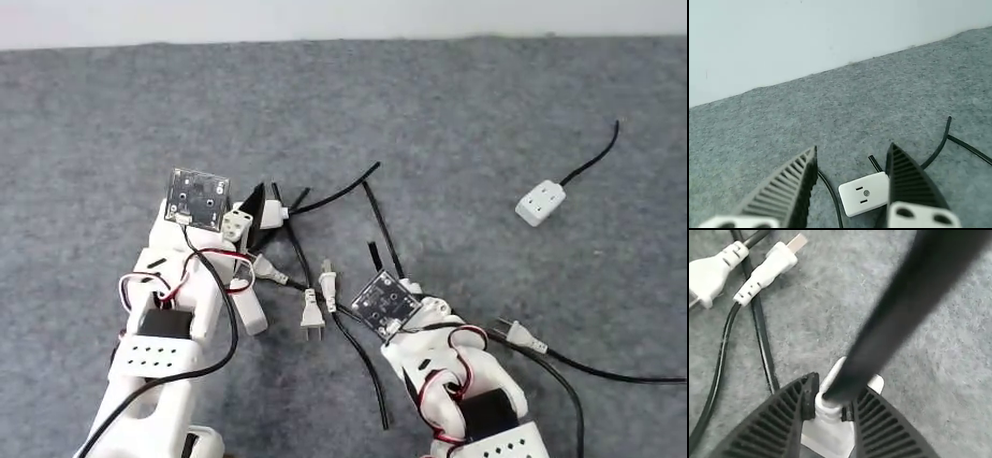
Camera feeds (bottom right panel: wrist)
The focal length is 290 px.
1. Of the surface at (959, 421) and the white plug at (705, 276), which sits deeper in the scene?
the surface at (959, 421)
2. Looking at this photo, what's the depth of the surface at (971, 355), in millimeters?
214 mm
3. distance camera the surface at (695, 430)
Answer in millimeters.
139 mm
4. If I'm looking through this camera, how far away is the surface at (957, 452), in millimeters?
191 mm
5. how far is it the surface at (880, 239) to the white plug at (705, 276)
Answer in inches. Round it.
5 in
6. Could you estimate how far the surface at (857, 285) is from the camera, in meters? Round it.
0.19 m
